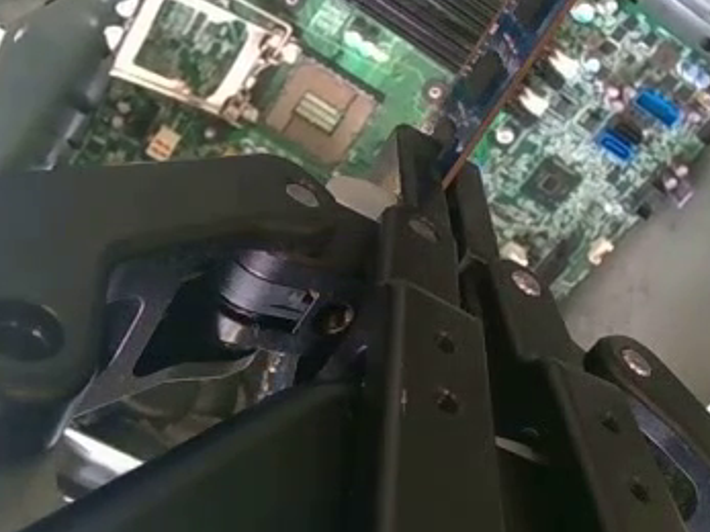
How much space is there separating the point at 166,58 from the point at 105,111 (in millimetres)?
42

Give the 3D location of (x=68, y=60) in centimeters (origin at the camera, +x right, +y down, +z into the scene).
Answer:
(-11.0, -7.9, 31.2)

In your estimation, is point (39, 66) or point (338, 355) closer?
point (338, 355)

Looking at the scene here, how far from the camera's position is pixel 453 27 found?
1.113 feet

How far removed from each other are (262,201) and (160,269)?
0.019 m

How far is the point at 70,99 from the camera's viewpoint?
1.216 feet

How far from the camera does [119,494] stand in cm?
6.8

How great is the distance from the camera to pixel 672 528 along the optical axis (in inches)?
3.08

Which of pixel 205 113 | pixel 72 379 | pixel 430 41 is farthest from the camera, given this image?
pixel 205 113

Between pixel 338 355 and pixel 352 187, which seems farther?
pixel 352 187

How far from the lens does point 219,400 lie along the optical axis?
34.2cm

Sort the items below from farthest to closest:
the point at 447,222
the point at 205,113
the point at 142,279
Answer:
1. the point at 205,113
2. the point at 447,222
3. the point at 142,279

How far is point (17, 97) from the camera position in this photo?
0.888 feet

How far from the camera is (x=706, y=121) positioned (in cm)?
35.7

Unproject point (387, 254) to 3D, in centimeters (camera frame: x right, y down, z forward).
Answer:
(0.5, -0.2, 11.1)

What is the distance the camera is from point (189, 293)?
4.14 inches

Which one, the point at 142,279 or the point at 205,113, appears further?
the point at 205,113

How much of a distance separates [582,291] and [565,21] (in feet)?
0.451

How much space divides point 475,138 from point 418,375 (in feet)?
0.237

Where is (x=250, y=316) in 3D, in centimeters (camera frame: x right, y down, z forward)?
(-1.4, 0.6, 10.8)

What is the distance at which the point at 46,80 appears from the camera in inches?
11.81

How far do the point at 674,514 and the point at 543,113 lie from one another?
302 mm
